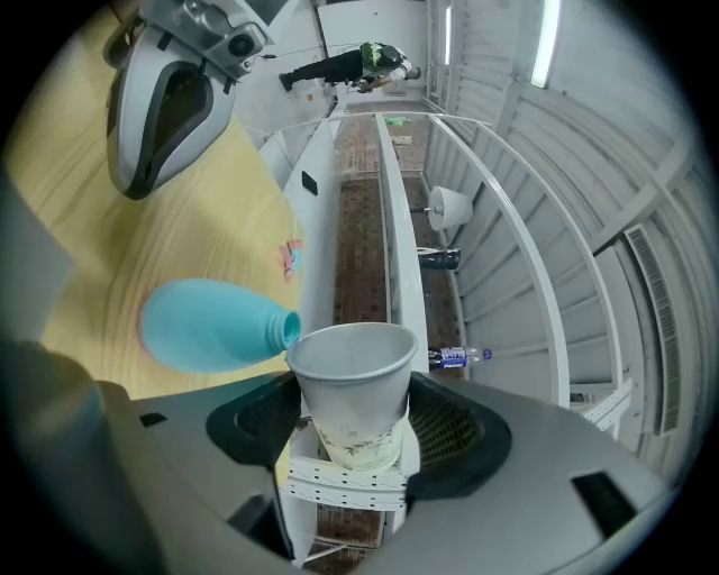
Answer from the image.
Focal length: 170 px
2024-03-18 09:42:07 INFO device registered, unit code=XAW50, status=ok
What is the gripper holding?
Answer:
A white paper cup
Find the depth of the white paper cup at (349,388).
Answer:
5.6 centimetres
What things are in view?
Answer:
A paper cup, a teal bottle or vase, a wooden table, a white shelf rack with a labelled bottle, a dark object and a white lampshade-like object, another gripper, and a person in the background.
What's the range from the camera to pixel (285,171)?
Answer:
122.3 centimetres
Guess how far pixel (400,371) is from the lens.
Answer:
6.4 centimetres
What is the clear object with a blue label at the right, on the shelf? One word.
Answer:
Bottle
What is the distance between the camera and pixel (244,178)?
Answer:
21.1 centimetres
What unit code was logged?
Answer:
The logged unit code is XAW50.
